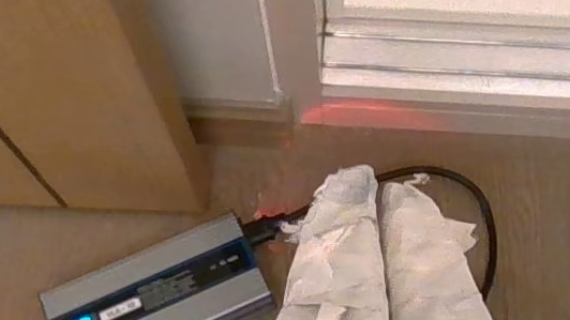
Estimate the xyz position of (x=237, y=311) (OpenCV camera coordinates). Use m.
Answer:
(-0.050, 0.159, 0.719)

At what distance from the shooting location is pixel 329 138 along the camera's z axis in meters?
0.86

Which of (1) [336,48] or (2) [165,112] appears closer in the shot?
(2) [165,112]

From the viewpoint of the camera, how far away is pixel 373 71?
81.5 centimetres

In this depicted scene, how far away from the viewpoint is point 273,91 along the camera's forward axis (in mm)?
810

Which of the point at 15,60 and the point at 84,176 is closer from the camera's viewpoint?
the point at 15,60

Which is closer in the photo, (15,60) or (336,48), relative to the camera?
(15,60)

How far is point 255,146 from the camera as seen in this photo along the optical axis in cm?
86.3

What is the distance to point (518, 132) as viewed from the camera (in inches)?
32.95

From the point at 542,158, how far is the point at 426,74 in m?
0.17

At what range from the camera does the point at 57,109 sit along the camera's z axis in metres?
0.62

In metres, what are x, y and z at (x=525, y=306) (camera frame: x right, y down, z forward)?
(0.261, 0.159, 0.740)

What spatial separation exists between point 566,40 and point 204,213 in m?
0.47

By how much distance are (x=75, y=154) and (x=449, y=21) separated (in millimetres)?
450

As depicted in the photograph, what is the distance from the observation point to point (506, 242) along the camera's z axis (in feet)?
2.55

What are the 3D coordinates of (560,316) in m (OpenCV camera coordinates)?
(0.298, 0.168, 0.732)

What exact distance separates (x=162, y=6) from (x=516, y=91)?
39.6cm

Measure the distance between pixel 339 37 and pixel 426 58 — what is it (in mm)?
105

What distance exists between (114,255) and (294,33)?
0.33 metres

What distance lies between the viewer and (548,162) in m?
0.82

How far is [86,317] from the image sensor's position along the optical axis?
722 millimetres
